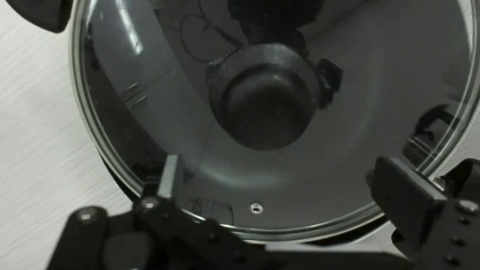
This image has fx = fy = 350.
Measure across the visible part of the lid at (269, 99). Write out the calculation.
Real span ≈ 24.6 cm
Edges: (78, 99), (478, 99)
Span in pixels = 478 − 78 = 400 px
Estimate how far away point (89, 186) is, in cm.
37.3
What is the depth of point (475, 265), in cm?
8.4
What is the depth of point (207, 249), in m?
0.09
